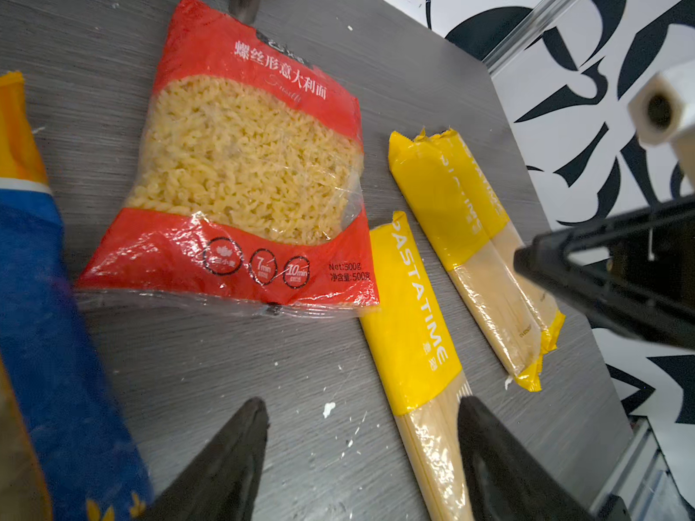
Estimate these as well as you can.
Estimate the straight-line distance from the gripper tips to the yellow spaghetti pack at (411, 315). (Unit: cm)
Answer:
16.3
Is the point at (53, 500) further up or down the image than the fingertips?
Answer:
down
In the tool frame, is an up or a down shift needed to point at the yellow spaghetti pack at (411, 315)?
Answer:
down
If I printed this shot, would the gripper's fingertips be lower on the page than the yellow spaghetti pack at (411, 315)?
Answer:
yes
